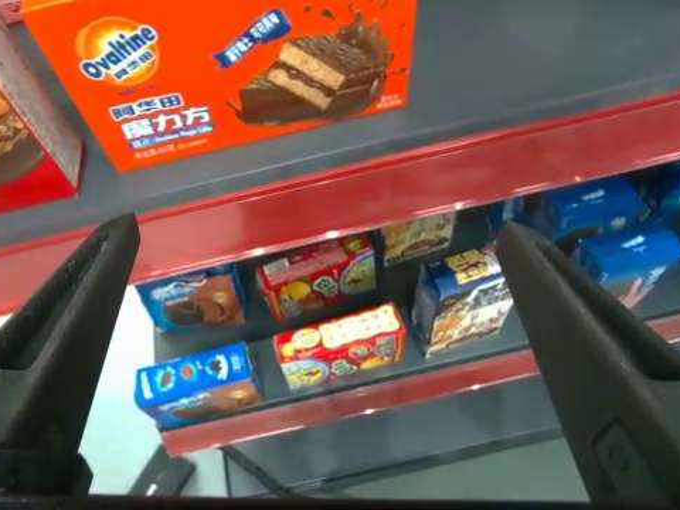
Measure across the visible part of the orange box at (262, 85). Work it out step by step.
Real size ≈ 17.2 cm
Opposite edges: (65, 85), (407, 85)
Size in pixels = 407 - 65 = 342 px
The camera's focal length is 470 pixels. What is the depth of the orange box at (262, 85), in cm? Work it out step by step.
Distance = focal length · real size / size in pixels = 470 · 17.2 / 342 = 23.6 cm
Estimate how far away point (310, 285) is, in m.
0.576
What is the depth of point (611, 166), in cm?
27.3
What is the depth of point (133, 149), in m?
0.253
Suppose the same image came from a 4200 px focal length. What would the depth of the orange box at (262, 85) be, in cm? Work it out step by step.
Distance = focal length · real size / size in pixels = 4200 · 17.2 / 342 = 211.2 cm
